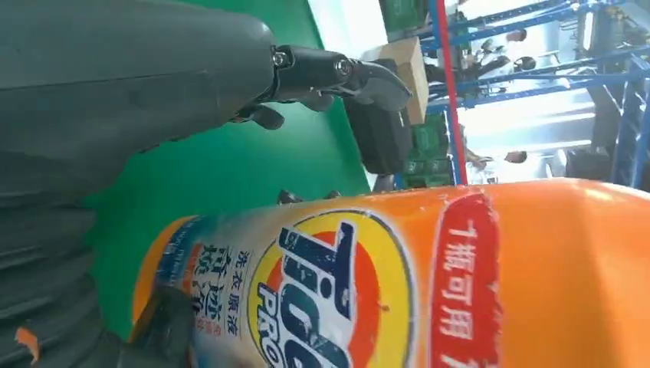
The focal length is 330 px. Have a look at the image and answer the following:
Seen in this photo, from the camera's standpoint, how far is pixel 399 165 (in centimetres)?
75.4

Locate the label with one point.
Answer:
(329, 299)
